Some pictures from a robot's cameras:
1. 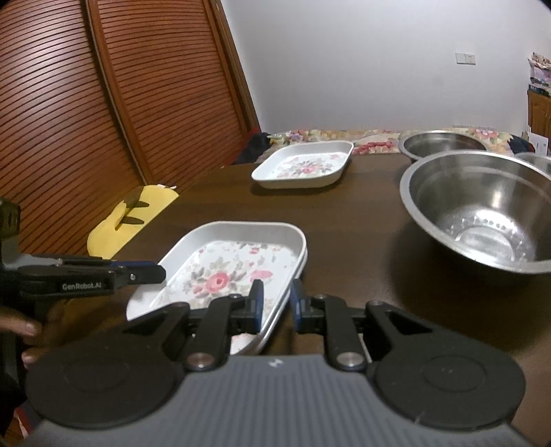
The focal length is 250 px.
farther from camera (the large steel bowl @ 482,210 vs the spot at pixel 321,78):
The spot at pixel 321,78.
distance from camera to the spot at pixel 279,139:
1.4 m.
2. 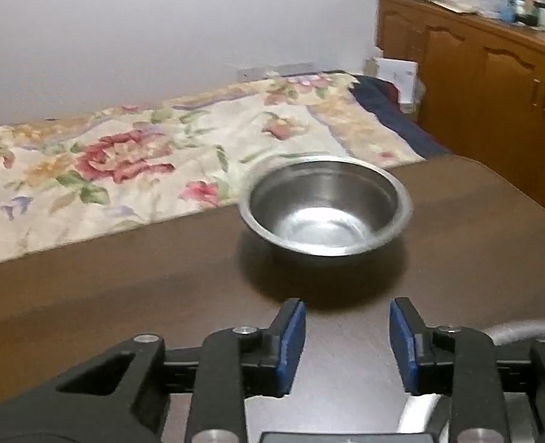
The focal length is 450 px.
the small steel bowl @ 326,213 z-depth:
0.4 m.
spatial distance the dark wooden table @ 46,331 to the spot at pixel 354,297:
0.2 m.
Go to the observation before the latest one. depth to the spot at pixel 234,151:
1.3 m.
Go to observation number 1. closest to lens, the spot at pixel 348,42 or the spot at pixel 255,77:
The spot at pixel 348,42.
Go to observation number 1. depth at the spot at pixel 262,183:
0.4 m.
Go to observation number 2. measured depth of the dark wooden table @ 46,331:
0.3 m.
